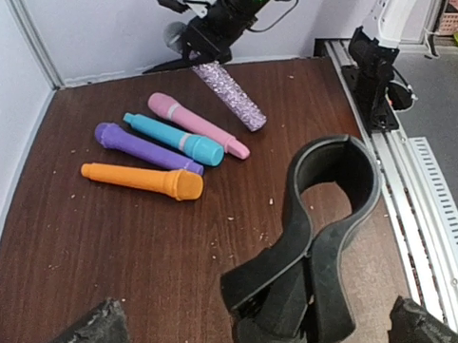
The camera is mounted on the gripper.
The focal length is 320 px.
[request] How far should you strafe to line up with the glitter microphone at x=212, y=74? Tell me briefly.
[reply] 0.07 m left, roughly.
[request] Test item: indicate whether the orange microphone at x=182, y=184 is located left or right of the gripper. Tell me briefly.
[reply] My answer: left.
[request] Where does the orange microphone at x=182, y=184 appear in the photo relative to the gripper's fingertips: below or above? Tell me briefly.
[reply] In the photo, the orange microphone at x=182, y=184 is above the gripper's fingertips.
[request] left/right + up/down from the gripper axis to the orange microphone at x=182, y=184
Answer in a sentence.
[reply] Go 0.12 m left and 0.15 m down.
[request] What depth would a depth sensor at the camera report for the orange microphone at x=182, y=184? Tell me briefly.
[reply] Close to 0.48 m.
